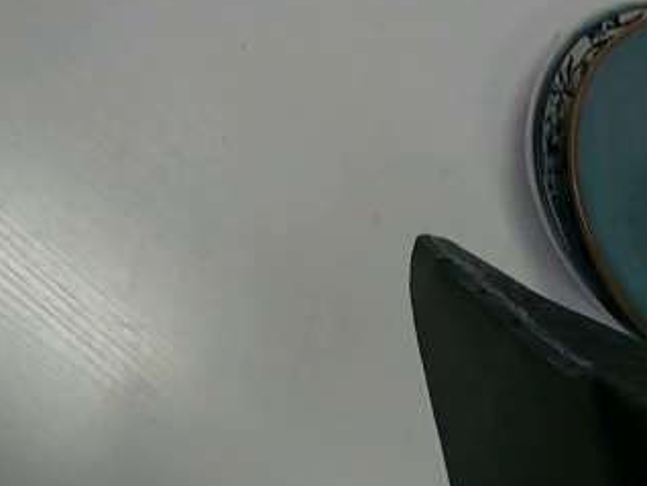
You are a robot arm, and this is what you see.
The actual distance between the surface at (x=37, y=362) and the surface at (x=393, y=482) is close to 7 in.
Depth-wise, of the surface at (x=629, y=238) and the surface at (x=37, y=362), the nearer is the surface at (x=37, y=362).
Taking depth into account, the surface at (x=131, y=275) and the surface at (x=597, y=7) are 13 in apart.
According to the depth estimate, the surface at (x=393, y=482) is 16 in from the camera.
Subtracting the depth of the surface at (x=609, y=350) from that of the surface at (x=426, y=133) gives 14 in.
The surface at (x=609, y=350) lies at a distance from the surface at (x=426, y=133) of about 14 in.
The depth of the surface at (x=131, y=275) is 15 in.
